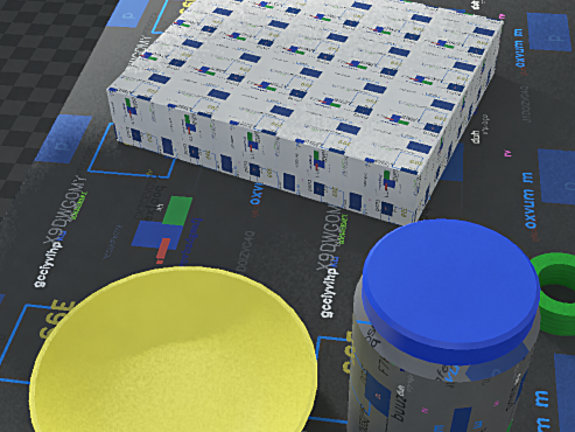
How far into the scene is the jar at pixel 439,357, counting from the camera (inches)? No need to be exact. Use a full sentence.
The jar at pixel 439,357 lies at roughly 14 inches from the camera.
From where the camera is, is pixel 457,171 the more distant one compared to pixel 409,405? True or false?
true
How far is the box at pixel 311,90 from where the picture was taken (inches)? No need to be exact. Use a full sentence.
The camera is separated from the box at pixel 311,90 by 25 inches.
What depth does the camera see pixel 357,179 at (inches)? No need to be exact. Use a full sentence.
In this image, the depth of pixel 357,179 is roughly 23 inches.
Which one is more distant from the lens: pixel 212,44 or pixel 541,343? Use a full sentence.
Seen from the camera, of pixel 212,44 and pixel 541,343 the further one is pixel 212,44.
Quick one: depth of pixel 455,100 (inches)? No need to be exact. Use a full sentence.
The distance between the lens and pixel 455,100 is 24 inches.
